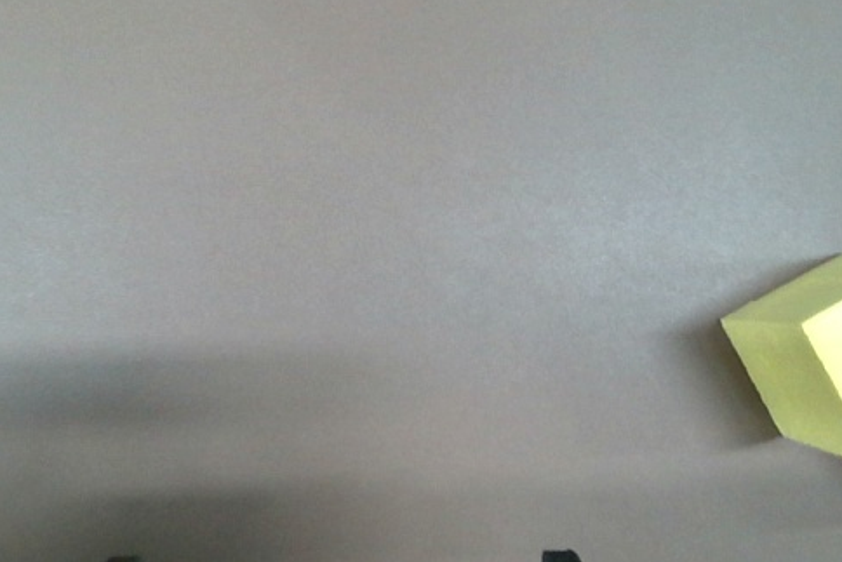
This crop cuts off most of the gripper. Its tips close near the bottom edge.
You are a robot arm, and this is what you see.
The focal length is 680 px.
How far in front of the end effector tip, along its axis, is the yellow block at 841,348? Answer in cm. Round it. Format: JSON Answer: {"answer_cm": 8}
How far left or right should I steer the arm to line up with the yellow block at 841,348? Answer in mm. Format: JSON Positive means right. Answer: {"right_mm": 174}
